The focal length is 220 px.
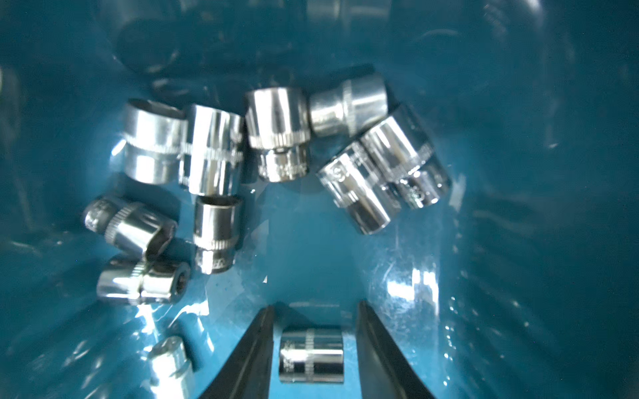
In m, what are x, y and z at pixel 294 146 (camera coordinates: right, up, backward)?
(-0.007, 0.014, -0.071)

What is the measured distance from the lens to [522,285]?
0.208 ft

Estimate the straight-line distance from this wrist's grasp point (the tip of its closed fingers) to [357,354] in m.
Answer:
0.023

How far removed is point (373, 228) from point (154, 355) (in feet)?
0.350

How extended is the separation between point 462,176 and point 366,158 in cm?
3.6

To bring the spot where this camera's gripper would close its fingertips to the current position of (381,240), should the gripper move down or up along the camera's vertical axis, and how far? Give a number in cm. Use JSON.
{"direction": "up", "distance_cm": 3.3}

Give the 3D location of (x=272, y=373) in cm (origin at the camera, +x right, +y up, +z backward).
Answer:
(-2.0, -8.1, -10.8)

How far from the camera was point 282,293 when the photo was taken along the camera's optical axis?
9.9 cm

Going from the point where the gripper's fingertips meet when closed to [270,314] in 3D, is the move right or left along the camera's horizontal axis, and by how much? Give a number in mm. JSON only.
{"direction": "left", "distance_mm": 18}

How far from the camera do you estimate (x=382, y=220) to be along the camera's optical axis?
0.241 feet

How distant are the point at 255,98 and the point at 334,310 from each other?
0.085 metres

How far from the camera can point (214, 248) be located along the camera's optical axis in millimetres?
81

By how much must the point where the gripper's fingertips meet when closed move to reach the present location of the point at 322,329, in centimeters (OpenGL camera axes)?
(0.3, -0.6, -0.4)

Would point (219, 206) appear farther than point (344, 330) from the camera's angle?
No

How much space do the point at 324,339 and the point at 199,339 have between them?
0.061 meters

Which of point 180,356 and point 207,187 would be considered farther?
point 180,356

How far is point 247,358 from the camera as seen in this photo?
68 mm

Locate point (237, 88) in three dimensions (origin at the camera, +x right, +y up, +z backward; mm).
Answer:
(-28, 36, -82)

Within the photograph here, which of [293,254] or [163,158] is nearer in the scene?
[163,158]

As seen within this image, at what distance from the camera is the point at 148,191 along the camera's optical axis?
9.2 centimetres

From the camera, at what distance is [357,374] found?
105mm

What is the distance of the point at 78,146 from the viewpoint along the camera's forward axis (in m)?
0.077

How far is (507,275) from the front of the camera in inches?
2.67

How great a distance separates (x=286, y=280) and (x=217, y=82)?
78mm
